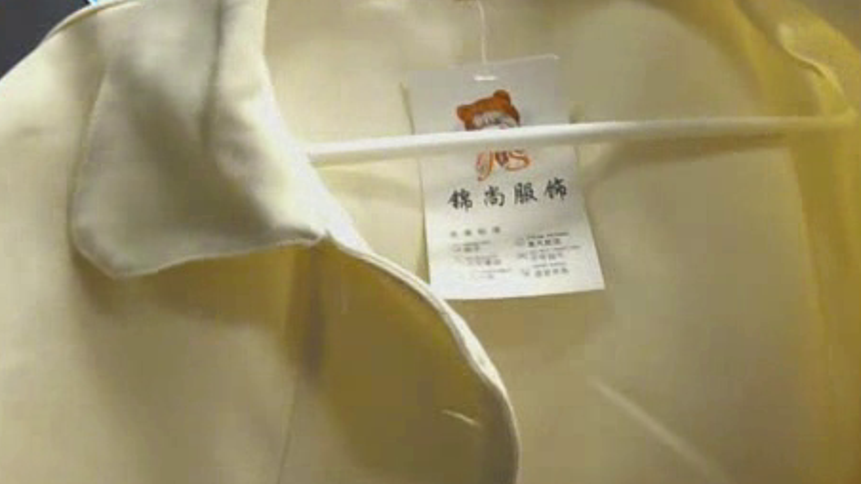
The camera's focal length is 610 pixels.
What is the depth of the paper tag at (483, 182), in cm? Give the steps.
Physical span ≈ 5.0 cm
Edge pixels: (424, 190), (573, 172)
Span in the image = √((573 − 424)² + (190 − 172)²) = 150 px
Distance from the camera = focal length × physical span ÷ span in the image = 610 × 5.0 ÷ 150 = 20.3 cm
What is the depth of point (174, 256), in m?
0.171
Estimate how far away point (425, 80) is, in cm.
20.2
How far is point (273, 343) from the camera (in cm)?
18.4
